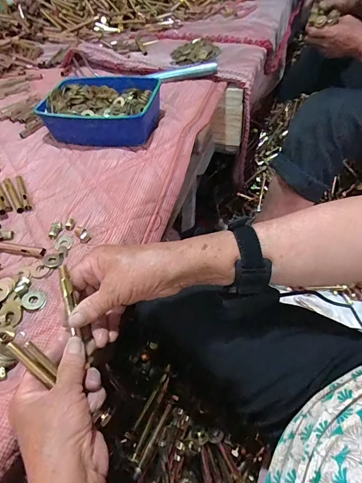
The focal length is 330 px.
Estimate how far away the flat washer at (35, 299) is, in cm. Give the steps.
Edge pixels: (20, 300), (46, 300)
Real span ≈ 3.0 cm
Span in the image = 46 − 20 = 26 px
Depth = focal length × real span ÷ span in the image = 330 × 3.0 ÷ 26 = 38.1 cm
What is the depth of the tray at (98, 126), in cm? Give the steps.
Edge pixels: (34, 111), (160, 111)
Real span ≈ 23.1 cm
Span in the image = 160 − 34 = 126 px
Depth = focal length × real span ÷ span in the image = 330 × 23.1 ÷ 126 = 60.5 cm
